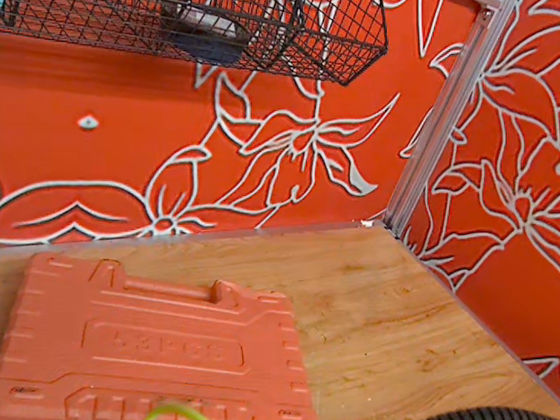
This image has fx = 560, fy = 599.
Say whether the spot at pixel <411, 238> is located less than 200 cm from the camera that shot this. yes
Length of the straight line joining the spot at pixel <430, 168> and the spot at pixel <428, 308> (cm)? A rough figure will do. 28 cm
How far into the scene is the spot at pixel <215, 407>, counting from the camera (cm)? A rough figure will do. 47 cm
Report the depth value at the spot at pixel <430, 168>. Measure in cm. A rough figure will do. 100 cm
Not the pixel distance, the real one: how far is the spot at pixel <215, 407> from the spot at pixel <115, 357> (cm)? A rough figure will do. 9 cm
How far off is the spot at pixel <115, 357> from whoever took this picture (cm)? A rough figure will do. 48 cm
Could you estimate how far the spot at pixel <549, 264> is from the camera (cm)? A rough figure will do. 83 cm
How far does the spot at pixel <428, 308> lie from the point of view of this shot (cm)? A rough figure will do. 82 cm
